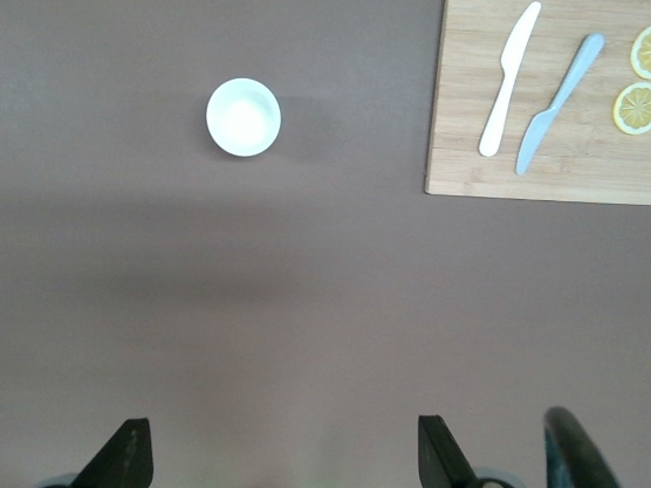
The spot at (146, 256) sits fifty-seven centimetres from the camera.
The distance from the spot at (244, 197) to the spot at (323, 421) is thirty-three centimetres.
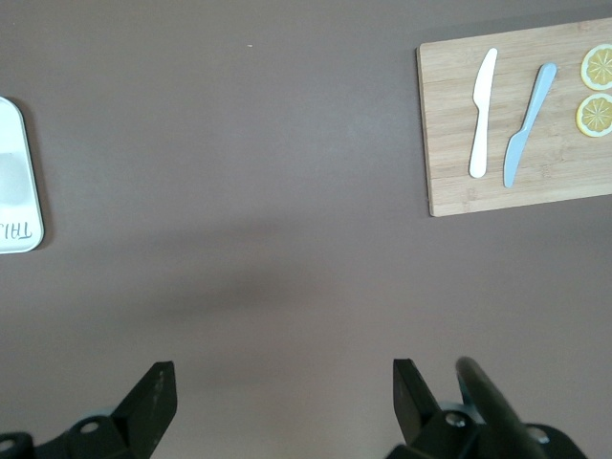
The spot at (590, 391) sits fifty-nine centimetres from the camera.
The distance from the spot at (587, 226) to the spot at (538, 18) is thirty-one centimetres.
